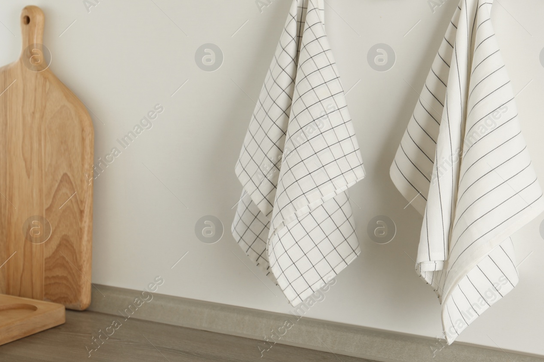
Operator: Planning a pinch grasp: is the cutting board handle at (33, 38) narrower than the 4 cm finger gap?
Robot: yes
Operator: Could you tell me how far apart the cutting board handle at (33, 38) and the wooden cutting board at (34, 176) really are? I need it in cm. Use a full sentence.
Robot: The Euclidean distance from the cutting board handle at (33, 38) to the wooden cutting board at (34, 176) measures 19.3 cm.
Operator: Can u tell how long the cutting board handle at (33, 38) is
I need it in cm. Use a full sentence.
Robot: Measured end to end, the cutting board handle at (33, 38) is approximately 9.1 cm.
